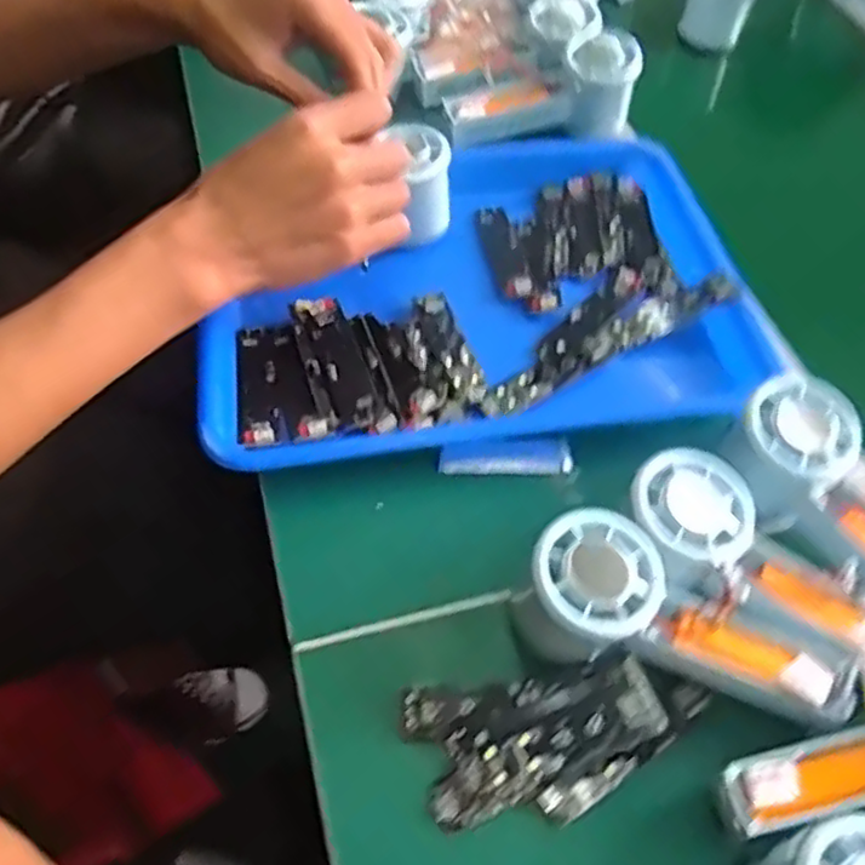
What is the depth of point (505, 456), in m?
0.45
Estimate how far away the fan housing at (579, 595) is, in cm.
37.4
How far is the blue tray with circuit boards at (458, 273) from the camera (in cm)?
51.8
